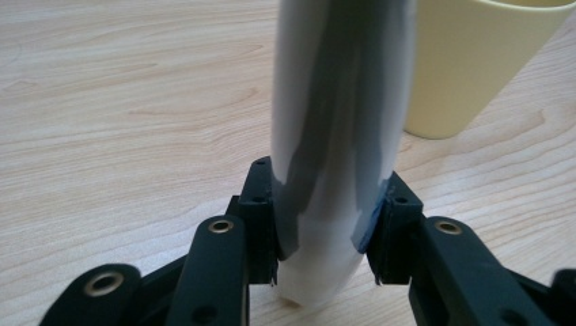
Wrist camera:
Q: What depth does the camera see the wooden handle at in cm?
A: This photo doesn't show any wooden handle.
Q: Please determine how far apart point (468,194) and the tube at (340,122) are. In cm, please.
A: about 17.9 cm
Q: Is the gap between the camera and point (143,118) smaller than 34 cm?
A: yes
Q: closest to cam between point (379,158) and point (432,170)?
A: point (379,158)
